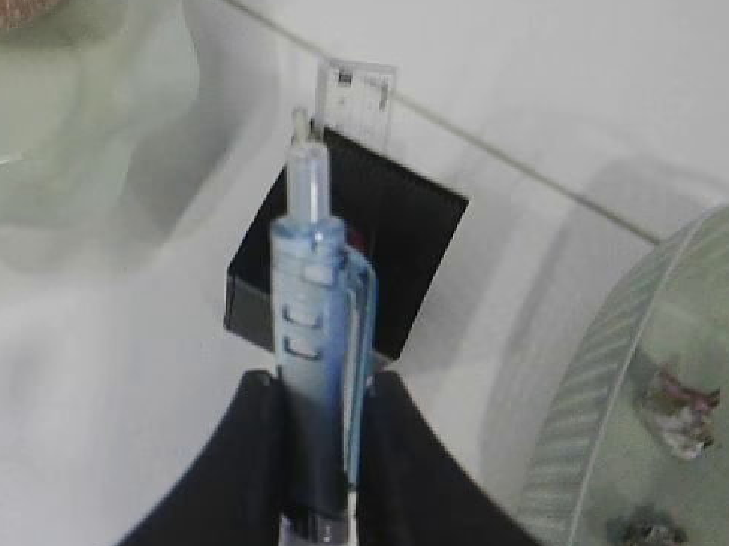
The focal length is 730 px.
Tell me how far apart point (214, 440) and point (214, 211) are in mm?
302

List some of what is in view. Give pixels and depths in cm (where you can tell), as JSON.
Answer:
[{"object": "blue pen", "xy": [320, 342], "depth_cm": 10.9}, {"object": "ruler", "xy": [353, 96]}]

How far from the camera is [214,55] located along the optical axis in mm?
407

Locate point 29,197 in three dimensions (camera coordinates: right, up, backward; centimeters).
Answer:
(-17.2, 3.9, -36.8)

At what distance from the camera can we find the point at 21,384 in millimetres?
347

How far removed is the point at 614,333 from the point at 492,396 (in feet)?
0.26

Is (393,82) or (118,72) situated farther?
(393,82)

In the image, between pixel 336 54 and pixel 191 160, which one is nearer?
pixel 191 160

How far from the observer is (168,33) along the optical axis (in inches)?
13.91

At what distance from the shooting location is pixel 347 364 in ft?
0.37

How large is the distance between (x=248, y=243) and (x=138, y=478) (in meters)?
0.14

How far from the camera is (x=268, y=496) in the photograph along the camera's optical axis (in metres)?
0.09

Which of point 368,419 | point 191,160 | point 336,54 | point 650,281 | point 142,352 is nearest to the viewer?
point 368,419

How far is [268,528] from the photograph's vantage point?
8.7cm

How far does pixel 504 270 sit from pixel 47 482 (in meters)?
0.25

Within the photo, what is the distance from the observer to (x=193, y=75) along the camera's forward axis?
350 mm

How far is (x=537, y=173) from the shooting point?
1.390 ft

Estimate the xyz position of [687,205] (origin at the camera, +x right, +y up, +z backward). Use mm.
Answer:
(185, 40, -435)
